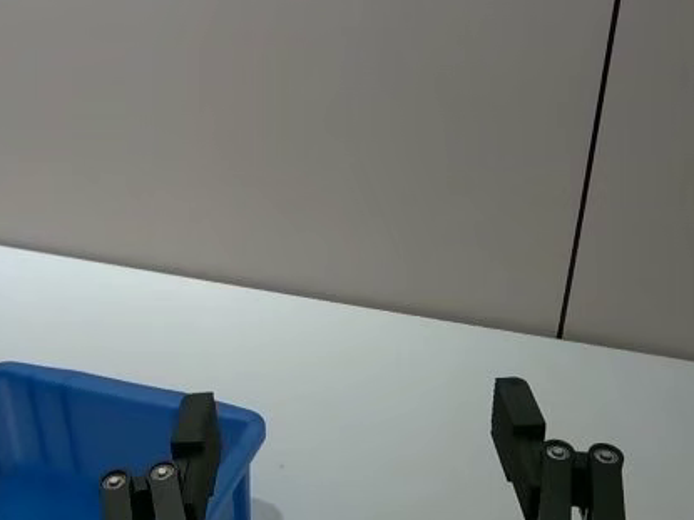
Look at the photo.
**Question:** what is distance of pixel (22, 218) to the camera
A. 67.1 cm
B. 154.3 cm
C. 101.7 cm
**Answer:** A.

**Question:** Estimate the camera's range to pixel (452, 149).
A. 87.0 cm
B. 53.3 cm
**Answer:** B.

**Question:** Next: pixel (255, 191) or pixel (265, 373), which is closer to the camera?
A. pixel (265, 373)
B. pixel (255, 191)
**Answer:** A.

**Question:** Pixel (475, 29) or pixel (61, 159), farther from camera?
A. pixel (475, 29)
B. pixel (61, 159)
**Answer:** B.

**Question:** What's the 3D distance pixel (452, 149) to pixel (61, 159)?
A. 37.4 cm
B. 69.9 cm
C. 130.8 cm
**Answer:** A.

**Question:** At what distance from the camera does pixel (295, 333) appear?
A. 104.7 cm
B. 56.0 cm
**Answer:** B.

